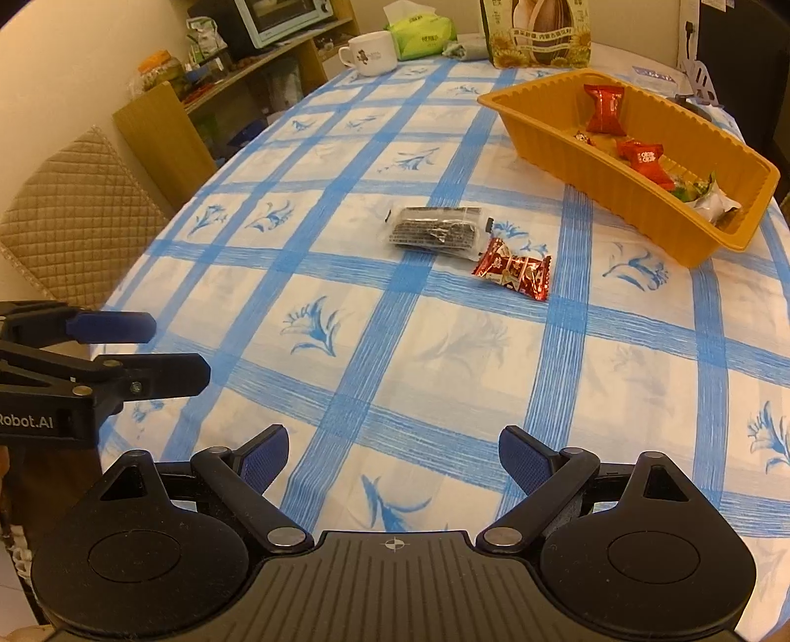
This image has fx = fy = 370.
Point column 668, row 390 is 0 mm above the table.
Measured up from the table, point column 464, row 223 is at 21 mm.
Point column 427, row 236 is 18 mm above the table.
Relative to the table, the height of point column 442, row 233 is 20 mm.
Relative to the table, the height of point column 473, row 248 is 15 mm.
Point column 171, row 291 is 0 mm above the table.
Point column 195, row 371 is 101 mm above the table.
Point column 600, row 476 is 116 mm above the table.
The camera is 210 mm above the table.
